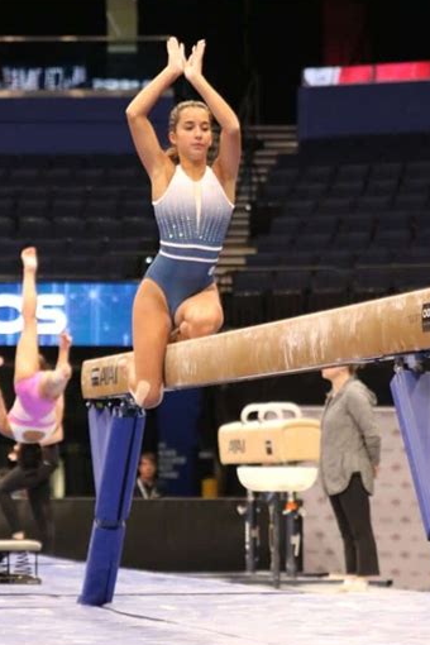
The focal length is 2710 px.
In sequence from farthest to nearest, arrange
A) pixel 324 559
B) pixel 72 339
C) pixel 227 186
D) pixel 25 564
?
pixel 72 339 → pixel 324 559 → pixel 25 564 → pixel 227 186

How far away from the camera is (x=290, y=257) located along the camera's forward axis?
28951mm

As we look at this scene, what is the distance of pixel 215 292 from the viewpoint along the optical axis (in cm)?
968

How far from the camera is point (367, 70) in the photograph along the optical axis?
36061 millimetres

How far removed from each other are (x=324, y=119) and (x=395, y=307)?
97.0 ft

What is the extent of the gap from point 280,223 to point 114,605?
20841mm

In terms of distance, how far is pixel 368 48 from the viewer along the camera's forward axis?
4083 centimetres

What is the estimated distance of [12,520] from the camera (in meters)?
17.4

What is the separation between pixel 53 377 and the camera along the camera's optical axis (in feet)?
49.9

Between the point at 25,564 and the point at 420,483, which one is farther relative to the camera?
the point at 25,564

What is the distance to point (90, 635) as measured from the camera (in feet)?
26.0

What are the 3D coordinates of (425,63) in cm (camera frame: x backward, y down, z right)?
(-3525, -336, 274)

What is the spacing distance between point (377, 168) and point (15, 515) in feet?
49.8

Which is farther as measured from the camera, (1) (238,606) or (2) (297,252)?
(2) (297,252)

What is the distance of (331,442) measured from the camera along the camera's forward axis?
555 inches

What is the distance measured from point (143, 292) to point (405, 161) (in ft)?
77.1

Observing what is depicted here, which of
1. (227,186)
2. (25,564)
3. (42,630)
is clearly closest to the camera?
(42,630)

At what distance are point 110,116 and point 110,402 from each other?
24.3 metres

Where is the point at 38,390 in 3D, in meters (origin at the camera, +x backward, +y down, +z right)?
(-15.51, 0.39, -1.01)

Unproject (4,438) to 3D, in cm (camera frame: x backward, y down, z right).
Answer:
(-3061, 131, -238)

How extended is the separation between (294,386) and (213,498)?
303cm

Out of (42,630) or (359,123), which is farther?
(359,123)

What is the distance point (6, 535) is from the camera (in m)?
22.4
